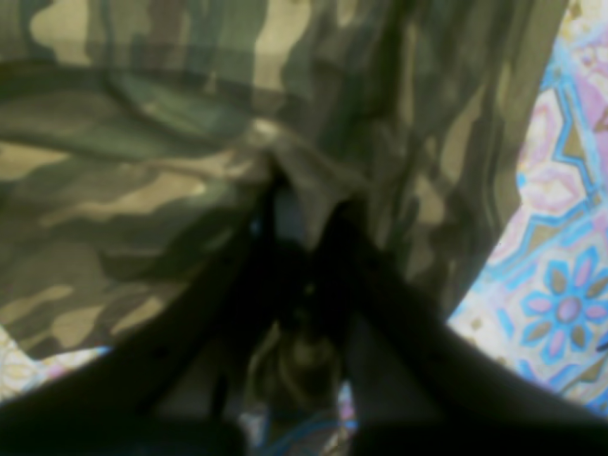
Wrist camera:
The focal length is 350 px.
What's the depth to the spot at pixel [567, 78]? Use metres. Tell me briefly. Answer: The spot at pixel [567, 78] is at a depth of 0.171 m.
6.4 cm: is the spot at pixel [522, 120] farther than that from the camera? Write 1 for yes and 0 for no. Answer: 1
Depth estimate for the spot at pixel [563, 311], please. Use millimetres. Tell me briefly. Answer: In camera coordinates, the spot at pixel [563, 311] has a depth of 209 mm.
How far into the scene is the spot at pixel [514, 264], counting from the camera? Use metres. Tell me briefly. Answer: Looking through the camera, the spot at pixel [514, 264] is about 0.193 m away.
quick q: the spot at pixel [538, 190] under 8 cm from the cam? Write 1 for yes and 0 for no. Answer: 0
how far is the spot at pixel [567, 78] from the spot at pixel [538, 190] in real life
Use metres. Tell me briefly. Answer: The distance from the spot at pixel [538, 190] to the spot at pixel [567, 78] is 0.055 m.
